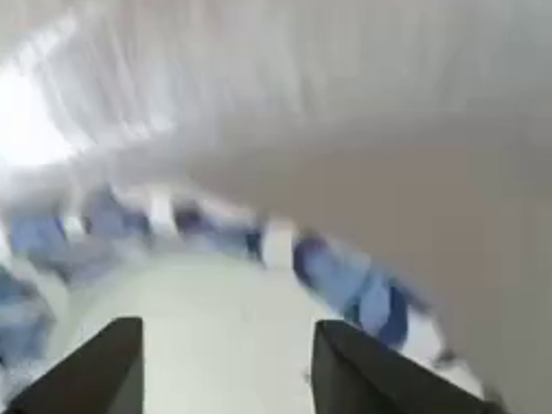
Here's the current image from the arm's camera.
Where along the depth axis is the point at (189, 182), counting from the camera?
18.5 cm.

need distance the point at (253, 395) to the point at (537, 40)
10.7 cm.

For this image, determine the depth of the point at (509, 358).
15.9 cm.

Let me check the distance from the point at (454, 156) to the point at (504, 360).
4.4 cm.

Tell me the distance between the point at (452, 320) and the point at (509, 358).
1.3 cm.

